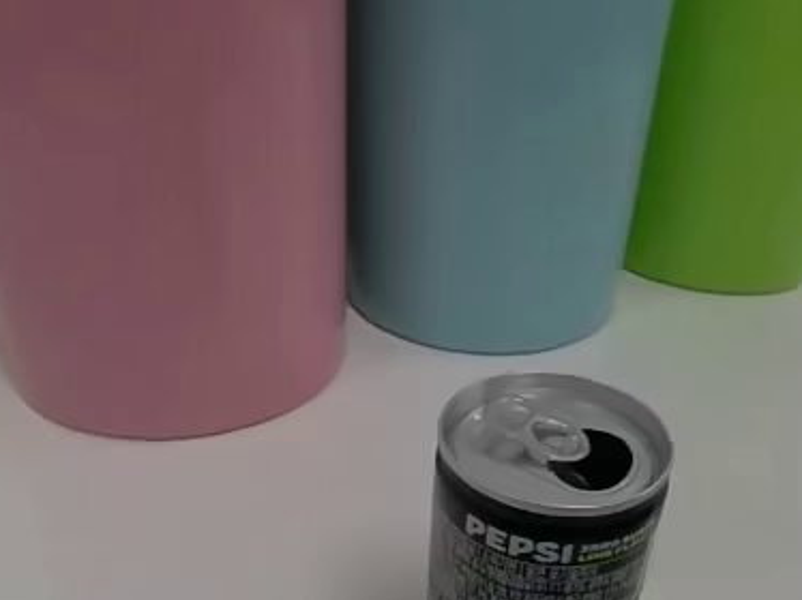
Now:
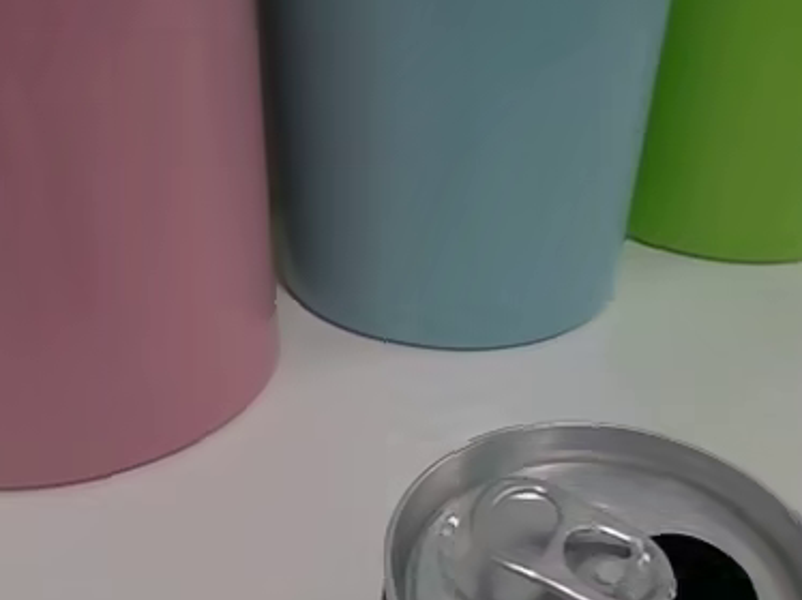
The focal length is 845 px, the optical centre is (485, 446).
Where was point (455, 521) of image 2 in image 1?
[477, 417]
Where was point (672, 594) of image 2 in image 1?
[587, 452]
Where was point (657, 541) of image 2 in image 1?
[583, 431]
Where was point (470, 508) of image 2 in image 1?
[484, 410]
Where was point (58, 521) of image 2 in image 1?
[193, 463]
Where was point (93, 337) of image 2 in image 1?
[227, 331]
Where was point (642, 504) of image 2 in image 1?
[578, 413]
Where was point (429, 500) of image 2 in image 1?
[462, 405]
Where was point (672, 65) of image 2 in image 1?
[663, 136]
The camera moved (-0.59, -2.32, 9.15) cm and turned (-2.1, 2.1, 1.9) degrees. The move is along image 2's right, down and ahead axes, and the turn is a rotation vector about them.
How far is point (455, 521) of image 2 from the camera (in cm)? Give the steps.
Same point in image 1: (477, 417)
Lens distortion: small
Without the rotation = (477, 417) rotated by (2.1, -2.1, -1.9) degrees = (444, 387)
Disparity in y = 387 - 521 = -134 px
Pixels from centre = 387 - 446 = -59 px
Depth = (focal length × move down - pixels from centre × move ahead) / disparity = (845 × (-2.32) - (-59) × 9.15) / (-134) = (-1960.4 - (-539.85)) / (-134) = -1420.55 / (-134) = 10.6 cm
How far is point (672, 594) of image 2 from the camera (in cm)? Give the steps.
Same point in image 1: (587, 452)
Lens distortion: small
Without the rotation = (587, 452) rotated by (2.1, -2.1, -1.9) degrees = (555, 418)
Disparity in y = 418 - 594 = -176 px
Pixels from centre = 418 - 446 = -28 px
Depth = (focal length × move down - pixels from centre × move ahead) / disparity = (845 × (-2.32) - (-28) × 9.15) / (-176) = (-1960.4 - (-256.2)) / (-176) = -1704.2 / (-176) = 9.7 cm
